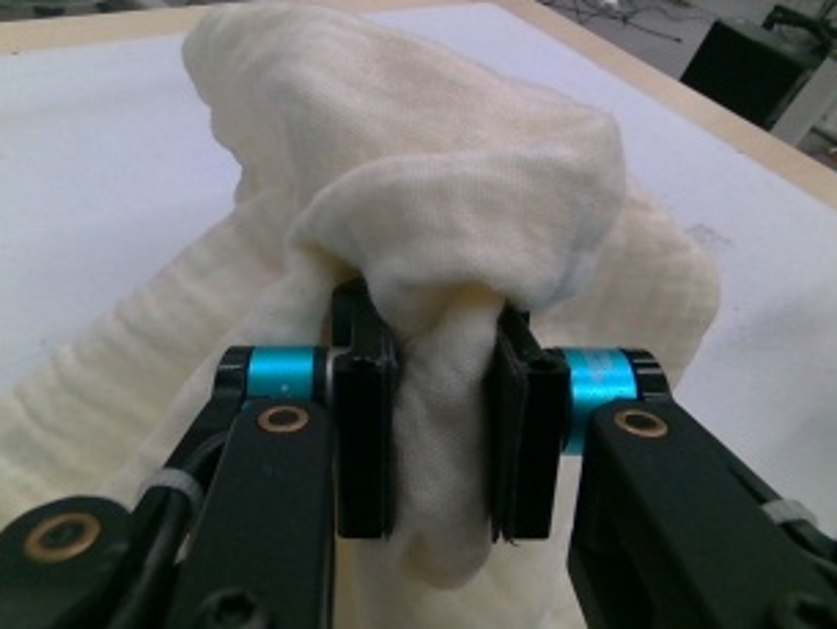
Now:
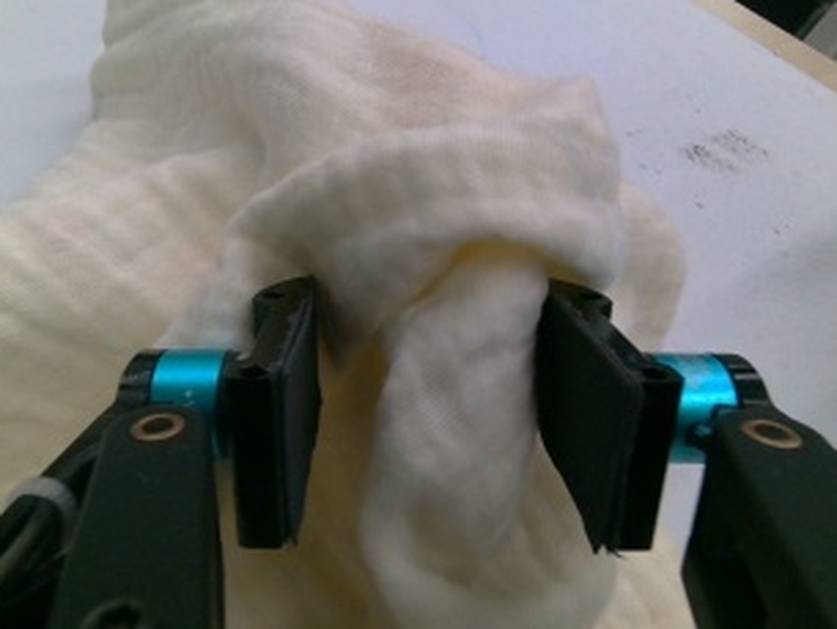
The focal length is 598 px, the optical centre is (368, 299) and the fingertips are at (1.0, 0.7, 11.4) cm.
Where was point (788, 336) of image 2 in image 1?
[742, 395]
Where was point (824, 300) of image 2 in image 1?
[773, 365]
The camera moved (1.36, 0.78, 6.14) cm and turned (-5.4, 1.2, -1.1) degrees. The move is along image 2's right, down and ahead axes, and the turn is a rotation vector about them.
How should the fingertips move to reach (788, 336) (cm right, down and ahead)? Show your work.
Same point in image 1: (742, 395)
Lens distortion: small
Without the rotation = (742, 395) rotated by (5.4, -1.2, 1.1) degrees = (719, 344)
Shift in x = 719 - 788 = -69 px
Pixels from centre = 719 - 368 = 351 px
Depth = (focal length * move right - pixels from centre * move ahead) / shift = (598 * 1.36 - 351 * 6.14) / (-69) = (813.28 - 2155.14) / (-69) = -1341.86 / (-69) = 19.4 cm
Right of the camera = (x - centre x) * depth / focal length = (788 - 368) * 19.4 / 598 = 13.6 cm
Down from the camera = (y - centre y) * depth / focal length = (336 - 299) * 19.4 / 598 = 1.2 cm
Offset = (right, down, depth) - fingertips = (13.6, 1.2, 19.4) - (1.0, 0.7, 11.4) = (12.6, 0.5, 8.0) cm
Between the fingers? no
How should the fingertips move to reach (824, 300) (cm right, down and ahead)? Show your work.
Same point in image 1: (773, 365)
Lens distortion: small
Without the rotation = (773, 365) rotated by (5.4, -1.2, 1.1) degrees = (752, 315)
Shift in x = 752 - 824 = -72 px
Pixels from centre = 752 - 368 = 384 px
Depth = (focal length * move right - pixels from centre * move ahead) / shift = (598 * 1.36 - 384 * 6.14) / (-72) = (813.28 - 2357.76) / (-72) = -1544.48 / (-72) = 21.5 cm
Right of the camera ~ 16.6 cm
Down from the camera ~ 0.0 cm
Offset = (right, down, depth) - fingertips = (16.6, 0.0, 21.5) - (1.0, 0.7, 11.4) = (15.6, -0.7, 10.1) cm
Between the fingers? no
